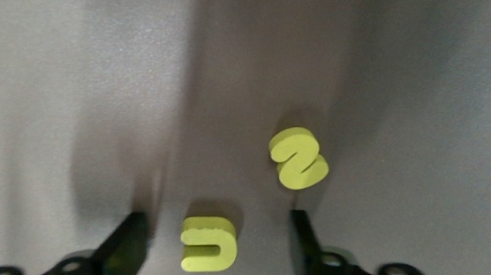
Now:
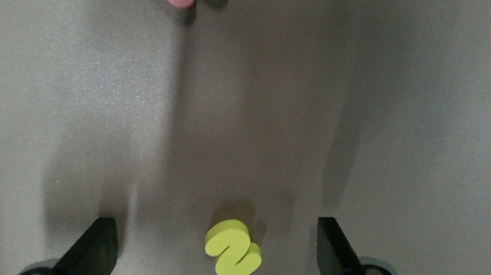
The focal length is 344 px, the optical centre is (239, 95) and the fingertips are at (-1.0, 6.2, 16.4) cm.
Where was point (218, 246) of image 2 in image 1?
[285, 152]
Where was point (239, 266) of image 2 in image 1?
[305, 175]
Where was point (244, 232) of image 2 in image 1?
[312, 138]
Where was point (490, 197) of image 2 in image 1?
out of view
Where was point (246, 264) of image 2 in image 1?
[312, 173]
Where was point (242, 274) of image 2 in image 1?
[308, 183]
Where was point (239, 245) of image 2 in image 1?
[307, 152]
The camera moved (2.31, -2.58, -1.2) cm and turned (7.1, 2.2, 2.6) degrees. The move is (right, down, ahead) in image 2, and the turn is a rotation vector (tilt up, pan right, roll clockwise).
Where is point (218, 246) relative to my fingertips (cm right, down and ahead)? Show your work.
In image 1: (285, 152)
Lens distortion: small
Corrected for the turn = (285, 152) rotated by (-7.1, -2.2, -2.6) degrees = (276, 195)
Parallax in x = 276 - 218 = 58 px
Pixels from centre = 276 - 239 = 37 px
Depth = (focal length * move right - pixels from centre * move ahead) / parallax = (344 * 2.31 - 37 * (-1.2)) / 58 = (794.64 - (-44.4)) / 58 = 839.04 / 58 = 14.5 cm
Right of the camera = (x - centre x) * depth / focal length = (218 - 239) * 14.5 / 344 = -0.9 cm
Down from the camera = (y - centre y) * depth / focal length = (246 - 95) * 14.5 / 344 = 6.4 cm
Offset = (right, down, depth) - fingertips = (-0.9, 6.4, 14.5) - (-1.0, 6.2, 16.4) = (0.1, 0.2, -1.9) cm
If I closed now, would that point be between the fingertips? yes
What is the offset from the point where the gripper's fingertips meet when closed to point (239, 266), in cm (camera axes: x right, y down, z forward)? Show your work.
In image 1: (305, 175)
Lens distortion: small
Corrected for the turn = (305, 175) rotated by (-7.1, -2.2, -2.6) degrees = (298, 218)
Parallax in x = 298 - 239 = 59 px
Pixels from centre = 298 - 239 = 59 px
Depth = (focal length * move right - pixels from centre * move ahead) / parallax = (344 * 2.31 - 59 * (-1.2)) / 59 = (794.64 - (-70.8)) / 59 = 865.44 / 59 = 14.7 cm
Right of the camera = (x - centre x) * depth / focal length = (239 - 239) * 14.7 / 344 = 0.0 cm
Down from the camera = (y - centre y) * depth / focal length = (266 - 95) * 14.7 / 344 = 7.3 cm
Offset = (right, down, depth) - fingertips = (0.0, 7.3, 14.7) - (-1.0, 6.2, 16.4) = (1.0, 1.1, -1.7) cm
If I closed now, would that point be between the fingertips? maybe
